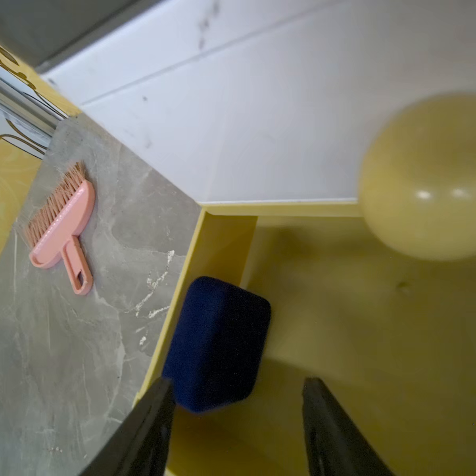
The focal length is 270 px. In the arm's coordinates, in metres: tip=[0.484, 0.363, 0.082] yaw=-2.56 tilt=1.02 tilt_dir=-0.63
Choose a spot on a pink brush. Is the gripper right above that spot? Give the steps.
Pink brush: at (62, 231)
Where the gripper would land: (295, 388)
Error right in the picture: about -0.288 m
Error up in the picture: about 0.162 m
Picture right, in the arm's axes = (cos(yaw), sin(yaw)) = (cos(-2.56), sin(-2.56)) = (-0.836, -0.549)
Picture up, in the arm's axes = (-sin(yaw), cos(yaw)) = (0.549, -0.836)
Move = error right * picture right + error up * picture up = -0.288 * (-0.836, -0.549) + 0.162 * (0.549, -0.836) = (0.330, 0.023) m
Target = tip + move = (0.484, 0.363) + (0.330, 0.023) = (0.814, 0.386) m
Length of the move = sqrt(0.330^2 + 0.023^2) = 0.331 m
Lined up (within 0.02 m)? 0.331 >= 0.02, so no
